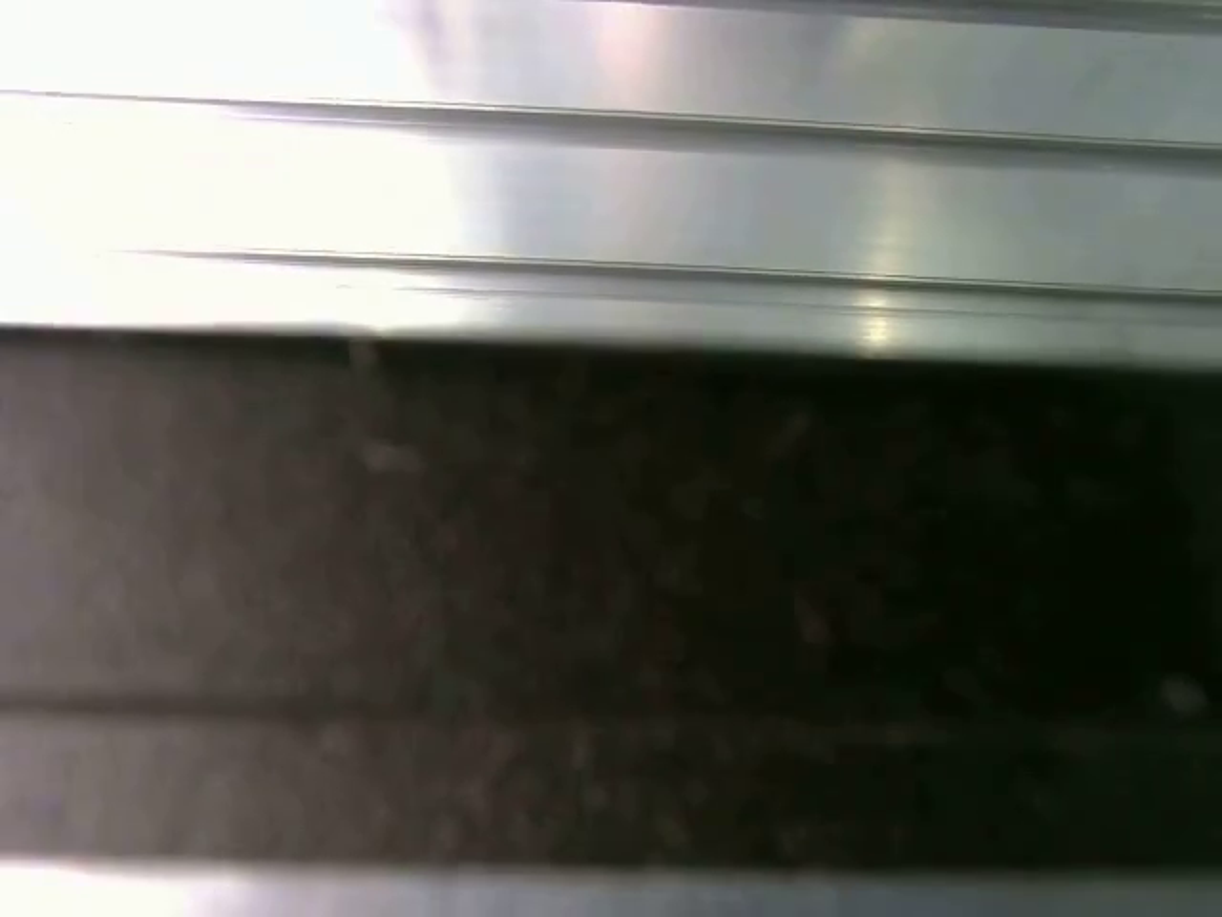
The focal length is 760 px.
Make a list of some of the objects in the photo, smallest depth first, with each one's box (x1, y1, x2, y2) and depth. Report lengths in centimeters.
silver metal panel: [4, 256, 1222, 369], 19.3 cm
silver metal panel: [0, 105, 1222, 292], 19.4 cm
silver metal panel: [0, 0, 1222, 145], 19.9 cm

